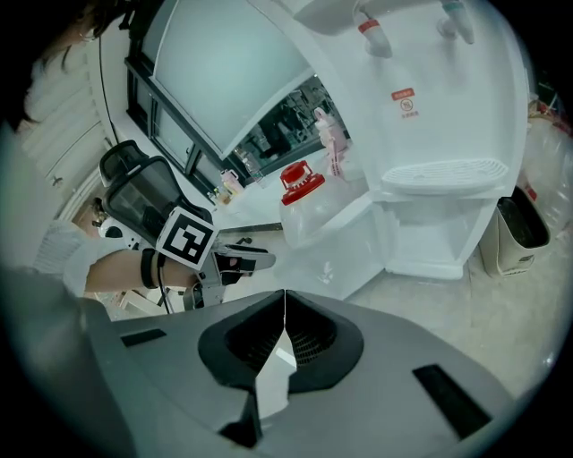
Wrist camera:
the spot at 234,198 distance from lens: 134.5 cm
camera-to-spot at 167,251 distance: 13.3 cm
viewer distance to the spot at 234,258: 19.7 cm
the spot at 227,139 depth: 102.2 cm
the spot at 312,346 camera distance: 7.2 cm
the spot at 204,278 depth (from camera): 15.9 cm
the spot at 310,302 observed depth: 8.3 cm
